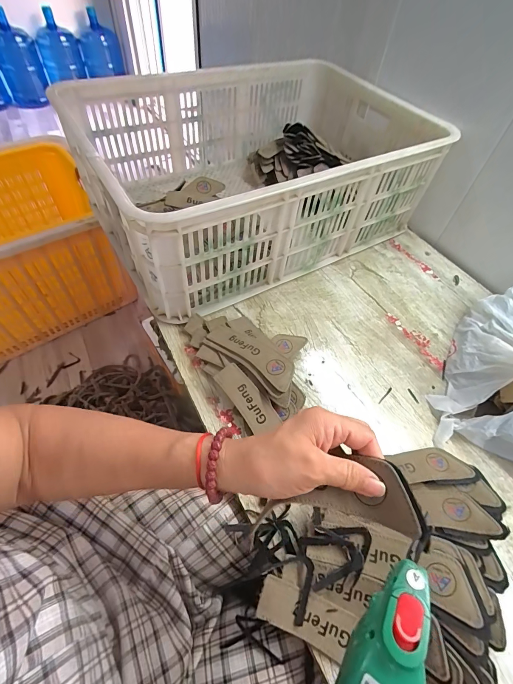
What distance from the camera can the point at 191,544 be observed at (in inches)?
14.22

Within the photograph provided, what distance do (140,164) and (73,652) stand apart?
0.836 m

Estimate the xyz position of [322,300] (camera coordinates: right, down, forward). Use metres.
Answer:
(0.121, -0.076, 0.585)

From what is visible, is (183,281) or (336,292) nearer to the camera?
(183,281)

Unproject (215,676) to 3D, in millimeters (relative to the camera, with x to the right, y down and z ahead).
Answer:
(-41, 327, 311)

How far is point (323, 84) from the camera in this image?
2.565 ft

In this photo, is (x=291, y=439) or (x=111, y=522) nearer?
(x=291, y=439)

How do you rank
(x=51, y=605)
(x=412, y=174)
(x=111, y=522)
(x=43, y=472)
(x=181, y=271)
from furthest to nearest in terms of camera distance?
1. (x=412, y=174)
2. (x=181, y=271)
3. (x=111, y=522)
4. (x=43, y=472)
5. (x=51, y=605)

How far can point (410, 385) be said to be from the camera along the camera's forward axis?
488mm

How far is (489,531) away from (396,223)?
0.593 m

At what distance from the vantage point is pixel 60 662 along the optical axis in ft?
0.598

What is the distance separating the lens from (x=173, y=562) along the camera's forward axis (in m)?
0.349

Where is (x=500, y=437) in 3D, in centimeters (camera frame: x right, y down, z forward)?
(31.8, 12.4, 41.3)

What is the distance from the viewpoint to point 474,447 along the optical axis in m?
0.438

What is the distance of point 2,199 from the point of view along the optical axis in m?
1.252

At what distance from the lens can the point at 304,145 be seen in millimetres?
740

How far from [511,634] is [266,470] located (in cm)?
34.3

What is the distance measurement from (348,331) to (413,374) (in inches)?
4.80

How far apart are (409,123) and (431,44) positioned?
0.780ft

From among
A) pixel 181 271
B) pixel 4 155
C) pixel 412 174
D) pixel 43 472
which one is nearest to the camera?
pixel 43 472

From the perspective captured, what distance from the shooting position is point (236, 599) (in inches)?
14.51

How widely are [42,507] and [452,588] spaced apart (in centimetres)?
42.1
